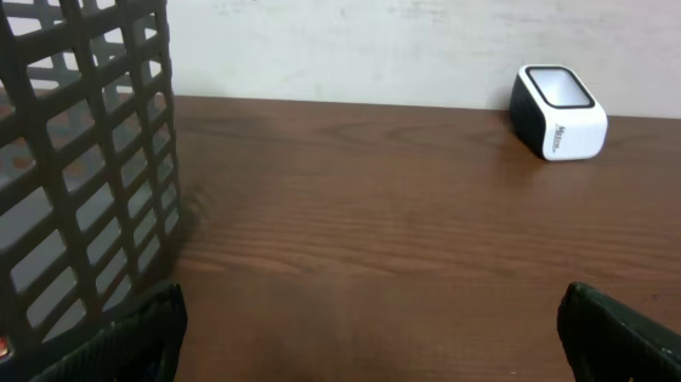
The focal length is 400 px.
Is 6.3 centimetres more than the distance from the fingertips to the grey basket at (66,232)?
No

